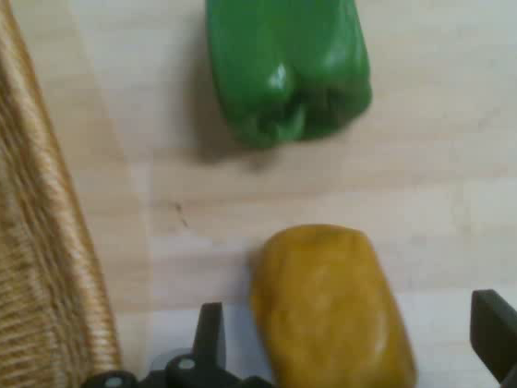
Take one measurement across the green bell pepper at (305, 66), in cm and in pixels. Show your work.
Actual span ≈ 6.1 cm
Opposite edges: (211, 76), (368, 60)
Span in pixels = √((368 − 211)² + (76 − 60)²) = 158 px
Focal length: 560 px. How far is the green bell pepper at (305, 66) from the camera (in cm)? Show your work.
Distance from the camera = focal length × actual span / span in pixels = 560 × 6.1 / 158 = 21.6 cm
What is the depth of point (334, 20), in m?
0.213
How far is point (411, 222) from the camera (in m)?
0.261
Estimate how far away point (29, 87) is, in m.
0.200
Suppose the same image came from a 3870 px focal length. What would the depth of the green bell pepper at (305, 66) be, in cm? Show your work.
Distance from the camera = focal length × actual span / span in pixels = 3870 × 6.1 / 158 = 149.4 cm
